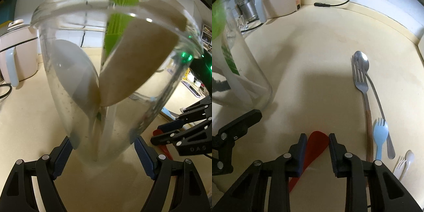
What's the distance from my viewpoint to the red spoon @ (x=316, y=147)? 0.116 meters
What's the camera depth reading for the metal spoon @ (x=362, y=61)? 0.154 meters
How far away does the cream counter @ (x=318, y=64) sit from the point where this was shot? 0.157 meters
